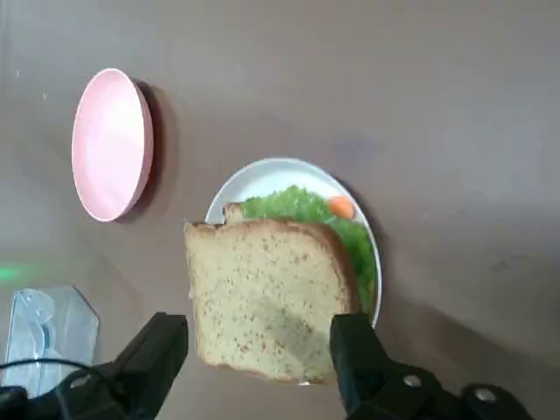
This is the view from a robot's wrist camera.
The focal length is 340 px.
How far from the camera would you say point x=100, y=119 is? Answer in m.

0.481 m

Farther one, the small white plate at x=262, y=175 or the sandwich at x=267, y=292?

the small white plate

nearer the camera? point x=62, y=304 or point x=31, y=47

point x=62, y=304

